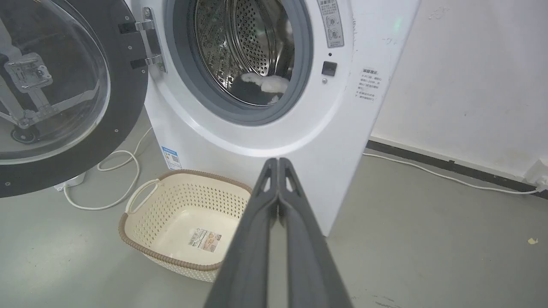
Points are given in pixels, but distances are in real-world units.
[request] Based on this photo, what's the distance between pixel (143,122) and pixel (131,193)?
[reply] 521 millimetres
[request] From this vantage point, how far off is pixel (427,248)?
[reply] 608 millimetres
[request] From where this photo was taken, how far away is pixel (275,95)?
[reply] 594 millimetres
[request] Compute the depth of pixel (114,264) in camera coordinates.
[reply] 546 millimetres
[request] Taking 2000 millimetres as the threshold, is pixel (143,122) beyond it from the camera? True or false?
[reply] false
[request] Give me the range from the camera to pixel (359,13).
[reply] 281 millimetres
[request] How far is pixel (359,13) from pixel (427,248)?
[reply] 676 millimetres
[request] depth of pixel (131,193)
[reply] 732 millimetres
